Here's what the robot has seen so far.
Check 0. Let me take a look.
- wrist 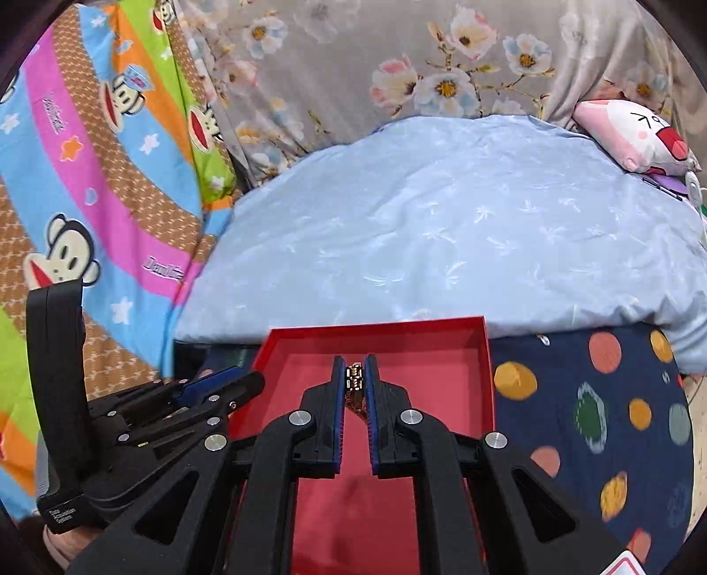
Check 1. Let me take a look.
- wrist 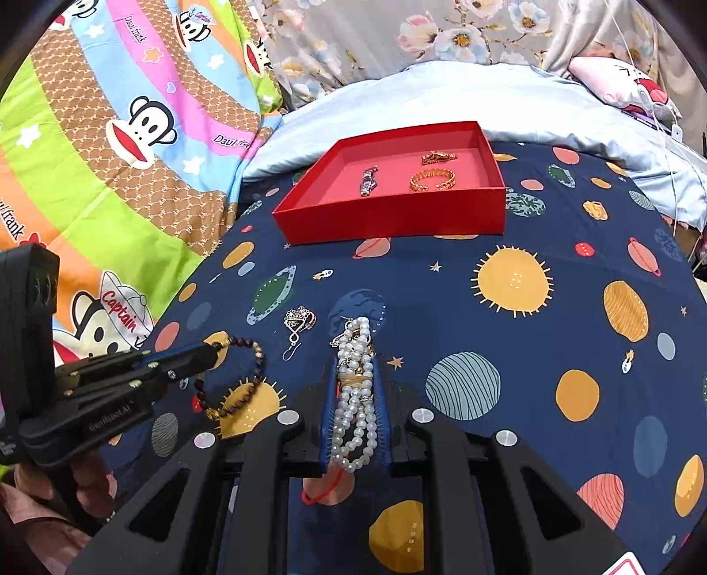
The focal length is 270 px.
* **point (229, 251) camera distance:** 37.5cm
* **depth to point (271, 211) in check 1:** 42.3cm
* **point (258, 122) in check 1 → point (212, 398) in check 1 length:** 78.7cm
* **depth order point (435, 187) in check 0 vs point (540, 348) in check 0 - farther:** point (435, 187) in check 0
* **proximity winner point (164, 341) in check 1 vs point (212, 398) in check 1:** point (212, 398) in check 1
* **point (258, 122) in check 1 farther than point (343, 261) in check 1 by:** 39.7cm
